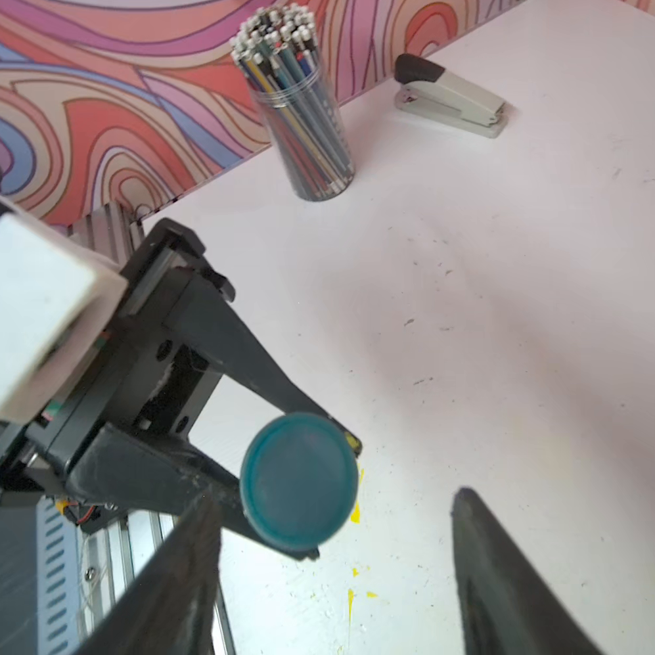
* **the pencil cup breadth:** 7.5 cm.
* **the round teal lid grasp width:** 3.3 cm.
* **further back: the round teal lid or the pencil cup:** The pencil cup.
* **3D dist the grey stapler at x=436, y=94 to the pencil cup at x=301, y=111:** 18.6 cm.
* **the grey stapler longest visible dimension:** 14.4 cm.
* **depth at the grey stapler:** 53.8 cm.
